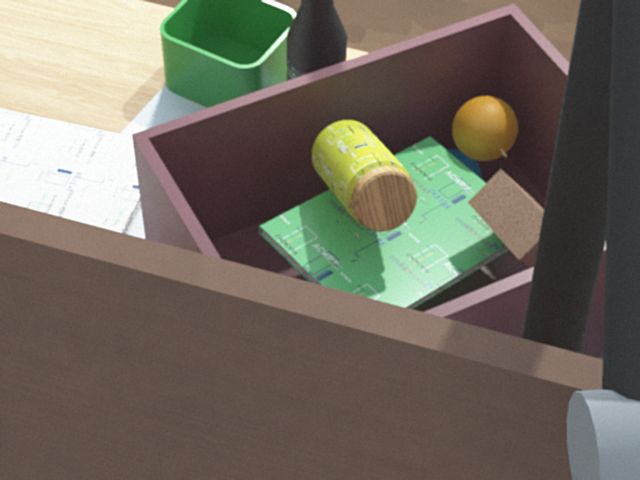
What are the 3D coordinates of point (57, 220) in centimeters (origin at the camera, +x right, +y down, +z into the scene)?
(-13.4, -1.0, 71.1)

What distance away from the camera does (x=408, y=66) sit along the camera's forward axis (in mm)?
1330

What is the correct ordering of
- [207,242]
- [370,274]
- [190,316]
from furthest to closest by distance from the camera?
[370,274], [207,242], [190,316]

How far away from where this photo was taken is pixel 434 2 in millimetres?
3032

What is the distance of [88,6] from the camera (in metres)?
1.609

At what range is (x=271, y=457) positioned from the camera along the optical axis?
0.783 meters

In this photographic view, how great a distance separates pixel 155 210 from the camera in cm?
125.5

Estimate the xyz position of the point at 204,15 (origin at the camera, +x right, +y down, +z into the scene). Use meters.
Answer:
(-0.128, -0.248, 1.543)

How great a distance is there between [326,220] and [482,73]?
0.792ft

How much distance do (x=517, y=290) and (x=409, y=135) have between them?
31.8 cm

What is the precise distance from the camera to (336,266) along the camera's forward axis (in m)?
1.244

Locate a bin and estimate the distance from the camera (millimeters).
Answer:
[229, 40], 1567 millimeters

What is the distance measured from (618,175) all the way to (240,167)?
74.0 centimetres

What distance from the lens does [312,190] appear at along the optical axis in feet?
4.574

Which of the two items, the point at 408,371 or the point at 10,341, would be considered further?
the point at 10,341

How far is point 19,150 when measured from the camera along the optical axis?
144.1 cm

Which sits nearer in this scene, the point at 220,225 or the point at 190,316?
the point at 190,316

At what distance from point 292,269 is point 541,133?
28.0cm

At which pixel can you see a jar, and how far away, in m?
[364, 176], 1.200 m
